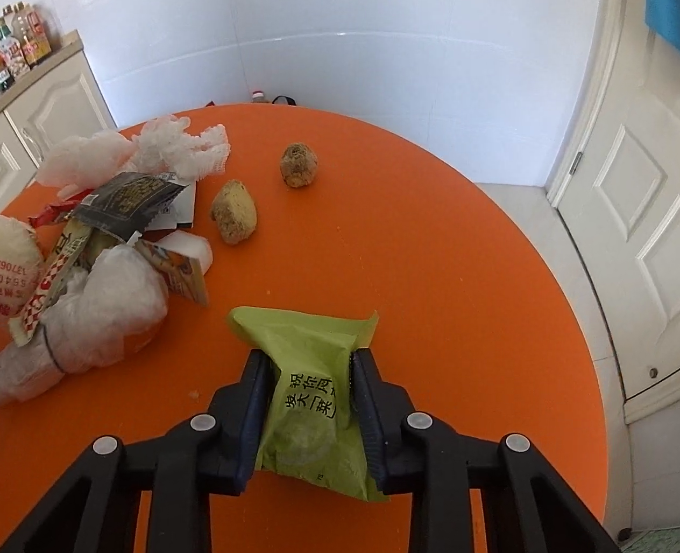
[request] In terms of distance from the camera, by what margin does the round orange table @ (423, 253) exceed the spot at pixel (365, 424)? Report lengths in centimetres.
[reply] 8.3 centimetres
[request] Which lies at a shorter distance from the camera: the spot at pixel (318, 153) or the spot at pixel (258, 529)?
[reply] the spot at pixel (258, 529)
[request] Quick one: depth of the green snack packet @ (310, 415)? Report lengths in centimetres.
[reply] 9.9 centimetres
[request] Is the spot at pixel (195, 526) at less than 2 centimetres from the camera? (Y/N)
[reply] N
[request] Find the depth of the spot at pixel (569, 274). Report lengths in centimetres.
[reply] 102.0 centimetres
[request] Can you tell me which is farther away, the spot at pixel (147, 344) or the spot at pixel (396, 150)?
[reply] the spot at pixel (396, 150)
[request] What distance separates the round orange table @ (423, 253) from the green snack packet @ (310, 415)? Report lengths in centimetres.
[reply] 10.3 centimetres
